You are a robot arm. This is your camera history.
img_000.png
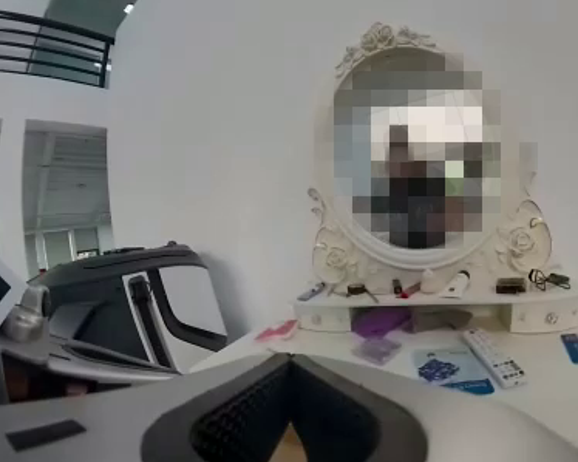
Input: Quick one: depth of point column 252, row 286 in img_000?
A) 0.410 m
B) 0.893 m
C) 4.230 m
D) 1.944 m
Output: B)
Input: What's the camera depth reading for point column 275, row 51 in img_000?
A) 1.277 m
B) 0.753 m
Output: B)
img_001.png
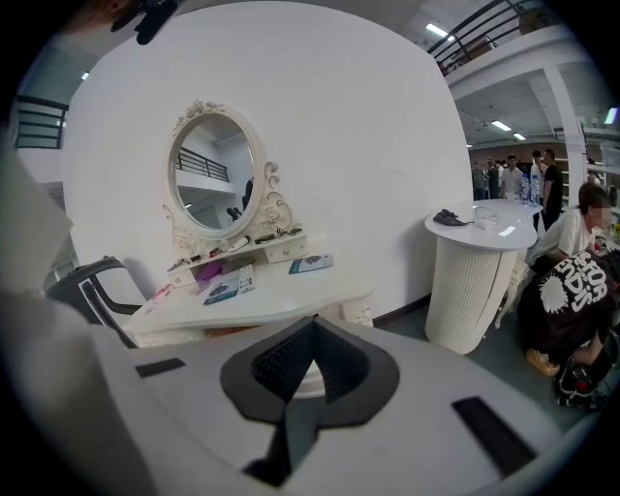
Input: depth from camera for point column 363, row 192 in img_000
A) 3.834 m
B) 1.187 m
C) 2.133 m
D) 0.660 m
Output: D)
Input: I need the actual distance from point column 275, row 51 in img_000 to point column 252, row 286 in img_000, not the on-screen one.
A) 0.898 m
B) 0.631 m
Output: A)
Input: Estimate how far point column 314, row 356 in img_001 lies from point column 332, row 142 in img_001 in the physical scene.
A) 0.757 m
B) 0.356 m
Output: A)
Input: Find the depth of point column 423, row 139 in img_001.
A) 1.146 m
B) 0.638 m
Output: B)
